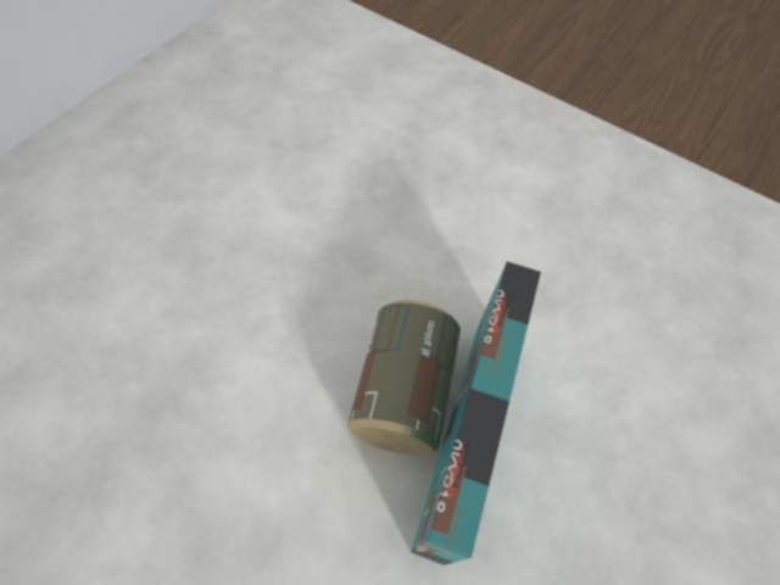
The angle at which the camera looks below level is 61°.
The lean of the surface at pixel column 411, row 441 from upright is 1°.
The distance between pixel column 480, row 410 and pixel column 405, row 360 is 9 cm.
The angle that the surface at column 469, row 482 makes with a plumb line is 90°.
